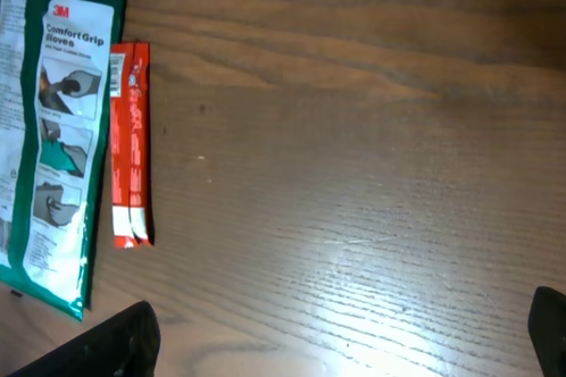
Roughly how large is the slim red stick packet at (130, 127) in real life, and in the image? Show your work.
Real size ≈ 15.5 cm
Opposite edges: (129, 43), (132, 247)
Size in pixels = √((132 - 129)² + (247 - 43)²) = 204 px
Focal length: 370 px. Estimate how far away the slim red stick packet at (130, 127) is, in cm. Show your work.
Distance from the camera = focal length × real size / size in pixels = 370 × 15.5 / 204 = 28.1 cm
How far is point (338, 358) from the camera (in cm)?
24.7
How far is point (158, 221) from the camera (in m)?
0.29
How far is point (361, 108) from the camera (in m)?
0.22
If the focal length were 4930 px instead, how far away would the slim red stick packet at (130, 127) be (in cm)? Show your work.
Distance from the camera = focal length × real size / size in pixels = 4930 × 15.5 / 204 = 374.6 cm
